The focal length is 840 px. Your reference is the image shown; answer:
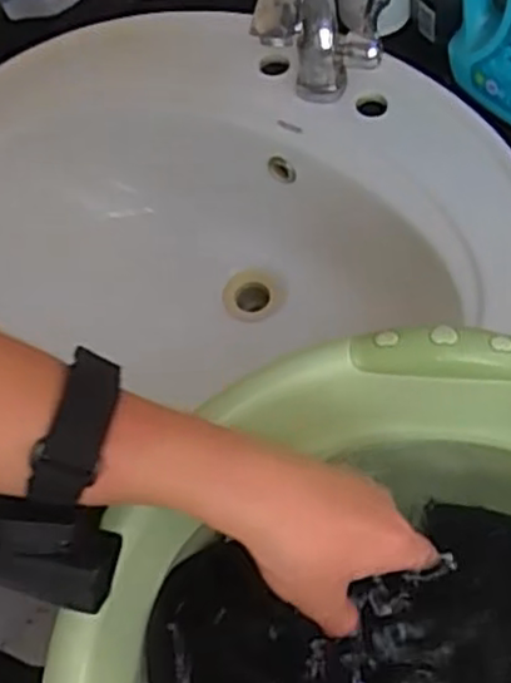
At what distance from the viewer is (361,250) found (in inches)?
31.09

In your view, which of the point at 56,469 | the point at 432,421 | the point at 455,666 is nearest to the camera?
the point at 56,469

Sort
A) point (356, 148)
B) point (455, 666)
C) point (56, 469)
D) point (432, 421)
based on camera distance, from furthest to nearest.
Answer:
point (356, 148) > point (432, 421) > point (455, 666) > point (56, 469)

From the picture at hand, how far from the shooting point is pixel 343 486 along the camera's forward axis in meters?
0.407

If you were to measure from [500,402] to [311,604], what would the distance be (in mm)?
155

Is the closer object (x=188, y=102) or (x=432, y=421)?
(x=432, y=421)

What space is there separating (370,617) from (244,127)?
465 millimetres

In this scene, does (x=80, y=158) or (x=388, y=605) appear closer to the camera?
(x=388, y=605)

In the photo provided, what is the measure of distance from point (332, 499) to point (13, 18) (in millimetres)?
663

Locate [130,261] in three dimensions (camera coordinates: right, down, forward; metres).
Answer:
(-0.118, -0.077, 0.831)

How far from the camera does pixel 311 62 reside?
0.716m

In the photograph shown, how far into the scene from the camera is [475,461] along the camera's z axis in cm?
50.6

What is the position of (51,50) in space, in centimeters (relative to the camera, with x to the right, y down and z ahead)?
(-18.0, -26.1, 77.9)

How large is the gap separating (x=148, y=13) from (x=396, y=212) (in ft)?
0.995

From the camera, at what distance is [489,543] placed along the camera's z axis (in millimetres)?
473

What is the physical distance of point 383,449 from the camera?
51.9 centimetres

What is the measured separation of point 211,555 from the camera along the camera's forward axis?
473mm

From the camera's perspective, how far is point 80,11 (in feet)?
2.852

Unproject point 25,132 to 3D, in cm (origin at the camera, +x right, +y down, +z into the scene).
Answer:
(-20.0, -18.4, 76.5)

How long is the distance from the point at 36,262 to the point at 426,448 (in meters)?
0.458

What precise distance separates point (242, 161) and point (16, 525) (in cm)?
47.6

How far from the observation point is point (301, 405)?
48.1 cm
